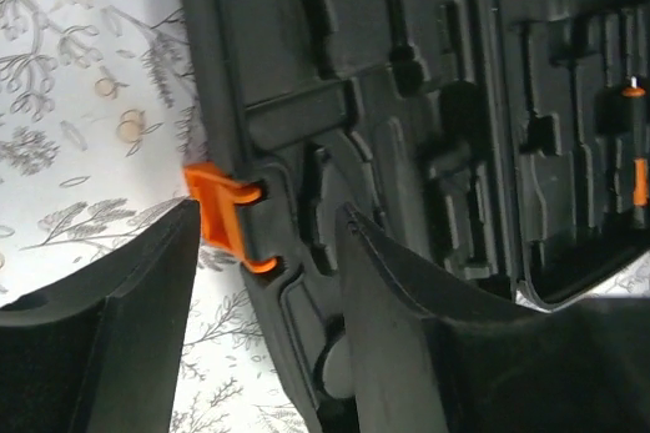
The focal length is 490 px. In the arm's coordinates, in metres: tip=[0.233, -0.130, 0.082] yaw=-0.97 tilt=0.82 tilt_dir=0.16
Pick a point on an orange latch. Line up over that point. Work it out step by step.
Orange latch: pixel (217, 194)
Going straight down, the gripper lands at: (233, 190)
Error right in the image ≈ 0.000 m
Error up in the image ≈ -0.006 m
Image right, in the arm's axes = (cos(yaw), sin(yaw)) = (cos(-0.97), sin(-0.97)) = (0.565, -0.825)
Image up, in the arm's axes = (-sin(yaw), cos(yaw)) = (0.825, 0.565)
Move = error right × image right + error up × image up = 0.000 × (0.565, -0.825) + (-0.006) × (0.825, 0.565) = (-0.005, -0.003) m
New position = tip + move = (0.233, -0.130) + (-0.005, -0.003) = (0.228, -0.133) m
Distance to move = √((-0.005)² + (-0.003)²) = 0.006 m
Lined up to begin with (within 0.02 m)? 0.006 < 0.02, so yes
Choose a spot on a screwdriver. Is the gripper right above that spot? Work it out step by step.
Screwdriver: pixel (636, 94)
Going straight down, the gripper lands at: (233, 190)
Error right in the image ≈ 0.270 m
Error up in the image ≈ 0.030 m
Image right, in the arm's axes = (cos(yaw), sin(yaw)) = (cos(-0.97), sin(-0.97)) = (0.565, -0.825)
Image up, in the arm's axes = (-sin(yaw), cos(yaw)) = (0.825, 0.565)
Move = error right × image right + error up × image up = 0.270 × (0.565, -0.825) + 0.030 × (0.825, 0.565) = (0.177, -0.206) m
New position = tip + move = (0.233, -0.130) + (0.177, -0.206) = (0.410, -0.336) m
Distance to move = √(0.177² + (-0.206)²) = 0.272 m
Lined up (within 0.02 m)? 0.272 ≥ 0.02, so no
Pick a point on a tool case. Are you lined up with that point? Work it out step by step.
Tool case: pixel (422, 36)
Going straight down, the gripper lands at: (233, 190)
Error right in the image ≈ 0.097 m
Error up in the image ≈ 0.058 m
Image right, in the arm's axes = (cos(yaw), sin(yaw)) = (cos(-0.97), sin(-0.97)) = (0.565, -0.825)
Image up, in the arm's axes = (-sin(yaw), cos(yaw)) = (0.825, 0.565)
Move = error right × image right + error up × image up = 0.097 × (0.565, -0.825) + 0.058 × (0.825, 0.565) = (0.103, -0.047) m
New position = tip + move = (0.233, -0.130) + (0.103, -0.047) = (0.336, -0.177) m
Distance to move = √(0.103² + (-0.047)²) = 0.113 m
Lined up (within 0.02 m)? 0.113 ≥ 0.02, so no
